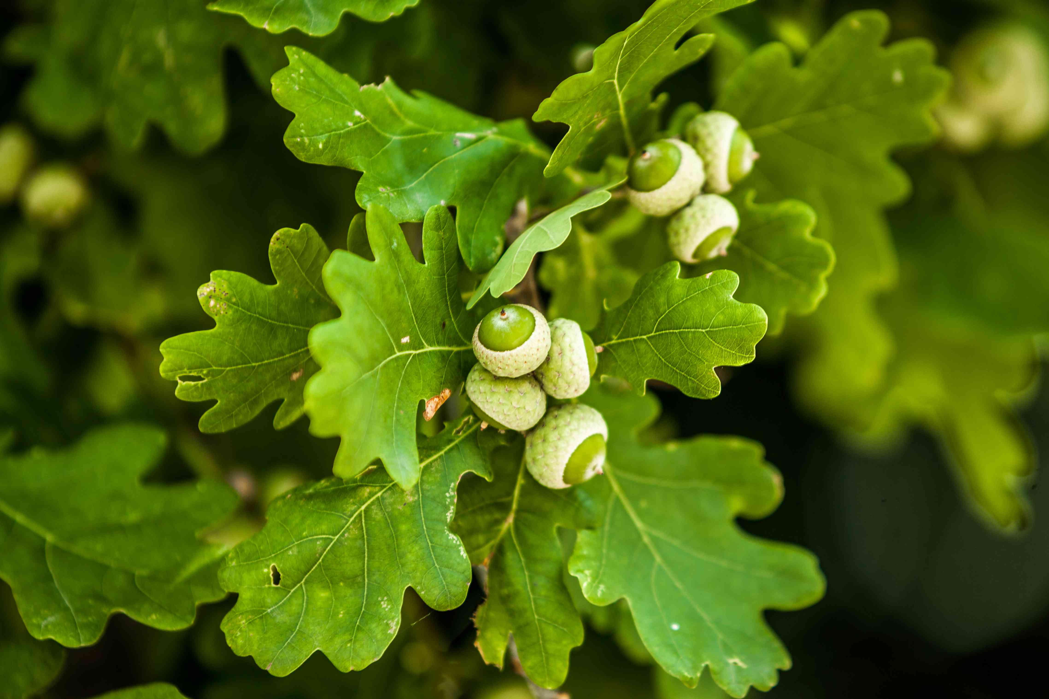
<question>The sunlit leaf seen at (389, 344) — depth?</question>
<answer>0.173 m</answer>
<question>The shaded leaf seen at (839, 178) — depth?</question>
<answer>0.250 m</answer>
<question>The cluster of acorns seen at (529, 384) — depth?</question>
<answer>0.185 m</answer>
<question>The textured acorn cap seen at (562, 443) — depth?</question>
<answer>0.187 m</answer>
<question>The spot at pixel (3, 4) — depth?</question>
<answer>0.309 m</answer>
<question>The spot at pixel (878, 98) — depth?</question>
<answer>0.235 m</answer>
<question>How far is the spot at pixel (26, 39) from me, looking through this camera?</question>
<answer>0.285 m</answer>
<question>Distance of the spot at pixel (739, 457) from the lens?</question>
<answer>0.242 m</answer>
